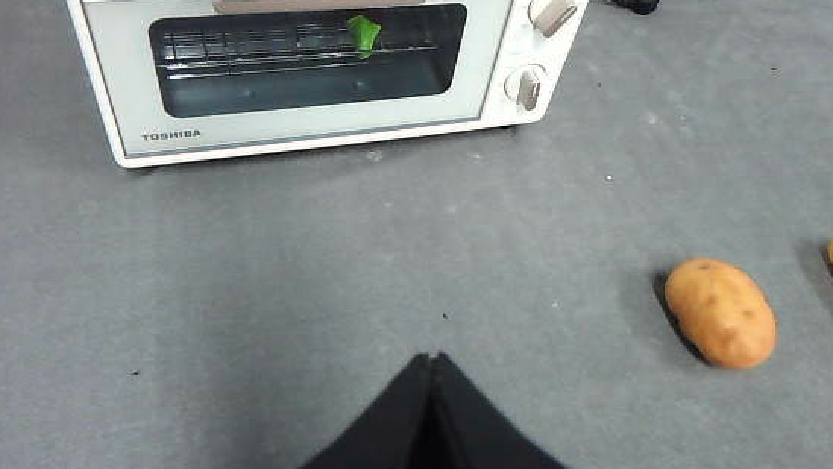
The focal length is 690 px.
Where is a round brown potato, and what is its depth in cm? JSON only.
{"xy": [724, 313], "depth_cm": 50.0}
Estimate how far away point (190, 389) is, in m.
0.464
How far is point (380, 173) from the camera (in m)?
0.604
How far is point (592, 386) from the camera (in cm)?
50.9
